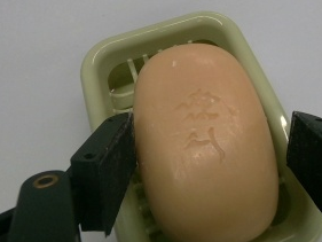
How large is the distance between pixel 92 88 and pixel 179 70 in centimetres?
5.2

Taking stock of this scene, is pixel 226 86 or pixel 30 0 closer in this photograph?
pixel 226 86

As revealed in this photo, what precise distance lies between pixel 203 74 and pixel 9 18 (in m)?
0.166

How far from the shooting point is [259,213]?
0.088m

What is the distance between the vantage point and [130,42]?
131 mm

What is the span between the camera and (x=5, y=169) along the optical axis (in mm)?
148

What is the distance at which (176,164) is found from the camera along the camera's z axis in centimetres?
7.7

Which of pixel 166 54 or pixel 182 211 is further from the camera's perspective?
pixel 166 54

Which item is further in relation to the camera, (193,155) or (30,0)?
(30,0)

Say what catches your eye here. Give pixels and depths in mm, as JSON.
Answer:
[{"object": "peach-coloured soap bar", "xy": [203, 149], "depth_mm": 77}, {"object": "pale green soap dish", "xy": [98, 75], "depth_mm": 130}]

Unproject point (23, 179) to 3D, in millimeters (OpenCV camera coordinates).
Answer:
(-75, 32, 145)

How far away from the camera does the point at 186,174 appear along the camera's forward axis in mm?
76

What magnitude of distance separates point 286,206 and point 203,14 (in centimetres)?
10.1

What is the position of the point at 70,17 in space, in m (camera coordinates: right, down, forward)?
(-0.063, -0.072, 0.179)

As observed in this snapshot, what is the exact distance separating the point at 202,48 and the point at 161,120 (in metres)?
0.033

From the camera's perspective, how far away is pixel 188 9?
0.556 ft

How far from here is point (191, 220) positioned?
0.263ft

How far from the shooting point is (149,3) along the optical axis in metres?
0.175
